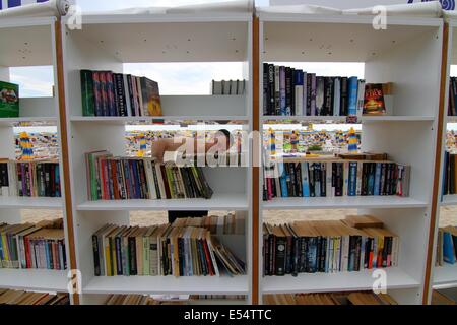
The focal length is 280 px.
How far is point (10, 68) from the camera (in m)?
1.67
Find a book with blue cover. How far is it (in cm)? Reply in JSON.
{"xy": [282, 90], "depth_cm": 132.5}
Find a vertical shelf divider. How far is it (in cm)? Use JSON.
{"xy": [255, 163], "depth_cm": 124.9}
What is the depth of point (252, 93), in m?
1.21
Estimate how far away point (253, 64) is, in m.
1.21
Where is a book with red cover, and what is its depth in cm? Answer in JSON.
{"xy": [374, 100], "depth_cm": 140.8}
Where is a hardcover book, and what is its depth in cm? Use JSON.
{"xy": [150, 98], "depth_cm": 140.6}
